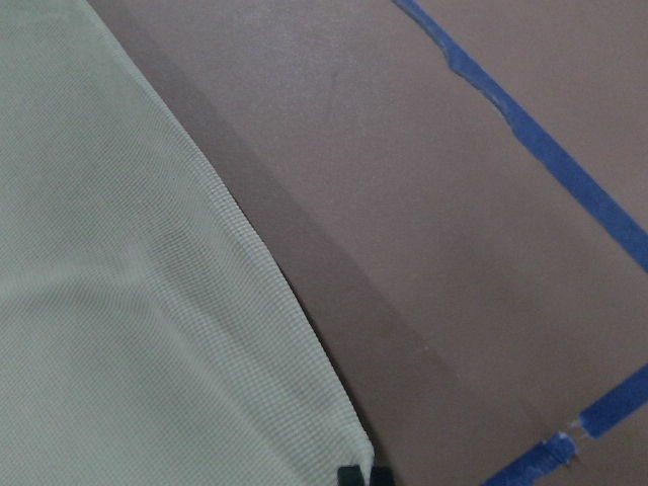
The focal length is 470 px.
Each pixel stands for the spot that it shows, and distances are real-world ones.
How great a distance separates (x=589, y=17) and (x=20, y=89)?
0.285 metres

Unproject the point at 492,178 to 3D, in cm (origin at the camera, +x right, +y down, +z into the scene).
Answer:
(6.9, -2.6, 19.3)

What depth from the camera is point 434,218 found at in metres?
0.196

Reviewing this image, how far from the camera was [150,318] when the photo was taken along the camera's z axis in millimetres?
214

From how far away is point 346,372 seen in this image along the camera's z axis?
0.194 metres

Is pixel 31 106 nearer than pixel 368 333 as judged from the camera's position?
No

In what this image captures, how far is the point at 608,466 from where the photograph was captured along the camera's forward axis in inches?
6.60

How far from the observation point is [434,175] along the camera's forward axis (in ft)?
0.650

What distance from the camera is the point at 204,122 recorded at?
8.98 inches

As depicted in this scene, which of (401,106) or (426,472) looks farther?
(401,106)

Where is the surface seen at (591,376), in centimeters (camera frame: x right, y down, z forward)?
(9.9, 5.0, 17.3)

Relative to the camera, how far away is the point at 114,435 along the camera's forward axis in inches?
8.25

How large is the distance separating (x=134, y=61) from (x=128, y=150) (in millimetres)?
50

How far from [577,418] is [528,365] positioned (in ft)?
0.082

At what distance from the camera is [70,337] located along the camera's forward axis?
0.733 ft

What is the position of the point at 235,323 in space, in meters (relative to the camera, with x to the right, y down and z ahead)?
(-0.038, 0.034, 0.197)

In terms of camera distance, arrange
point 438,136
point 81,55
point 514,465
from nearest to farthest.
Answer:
1. point 514,465
2. point 438,136
3. point 81,55

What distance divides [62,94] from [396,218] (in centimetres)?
19.0

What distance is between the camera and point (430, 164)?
0.199 metres

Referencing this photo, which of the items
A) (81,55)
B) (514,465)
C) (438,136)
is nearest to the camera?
(514,465)

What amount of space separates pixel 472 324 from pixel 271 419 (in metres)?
0.087

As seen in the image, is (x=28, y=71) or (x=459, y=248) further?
(x=28, y=71)

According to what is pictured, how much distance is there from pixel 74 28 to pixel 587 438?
308 mm
